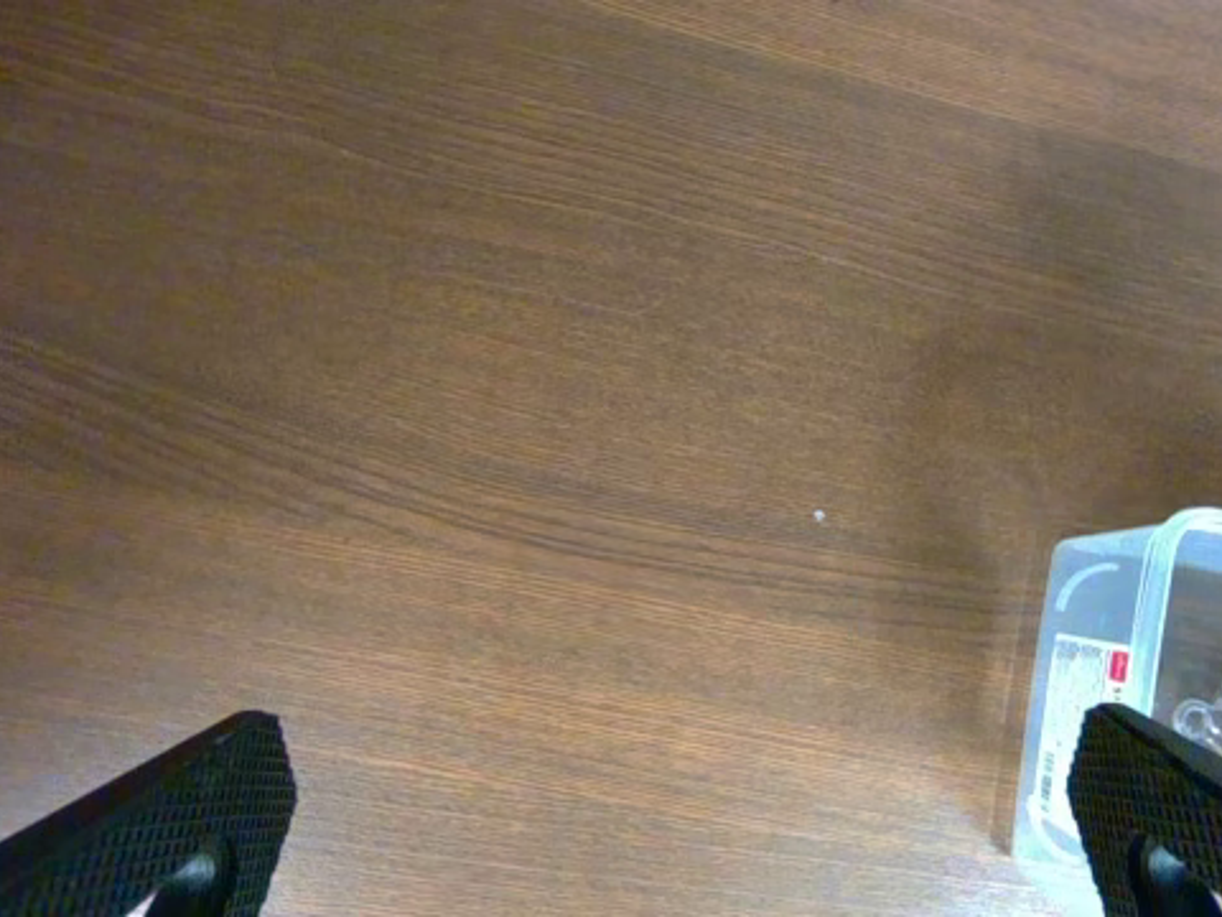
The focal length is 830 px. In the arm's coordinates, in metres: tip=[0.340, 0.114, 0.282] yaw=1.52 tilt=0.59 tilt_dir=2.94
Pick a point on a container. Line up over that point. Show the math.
Container: at (1213, 597)
Spot straight below the gripper: (622, 613)
Gap right in the picture ≈ 0.299 m
Gap up in the picture ≈ 0.010 m
Picture right, in the arm's axes = (cos(yaw), sin(yaw)) = (cos(1.52), sin(1.52)) = (0.051, 0.999)
Picture up, in the arm's axes = (-sin(yaw), cos(yaw)) = (-0.999, 0.051)
Move = gap right × picture right + gap up × picture up = 0.299 × (0.051, 0.999) + 0.010 × (-0.999, 0.051) = (0.005, 0.299) m
New position = tip + move = (0.340, 0.114) + (0.005, 0.299) = (0.345, 0.413) m
Length of the move = √(0.005² + 0.299²) = 0.299 m
Lined up before the move (within 0.02 m)? 0.299 ≥ 0.02, so no
